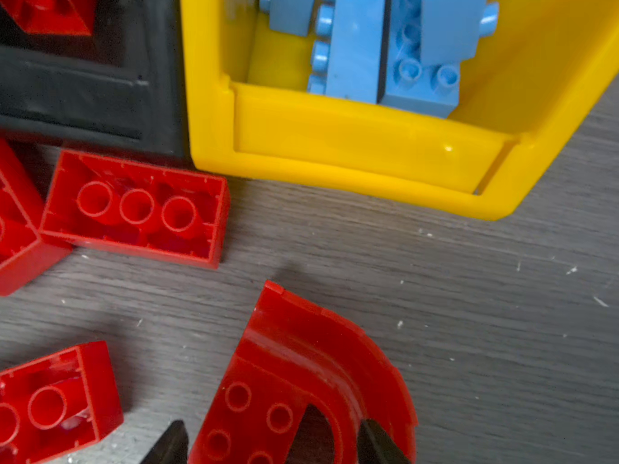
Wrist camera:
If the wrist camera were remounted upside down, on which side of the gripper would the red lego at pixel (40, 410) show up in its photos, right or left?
Right
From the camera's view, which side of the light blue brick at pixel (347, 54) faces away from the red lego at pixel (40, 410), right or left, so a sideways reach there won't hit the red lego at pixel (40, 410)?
Right
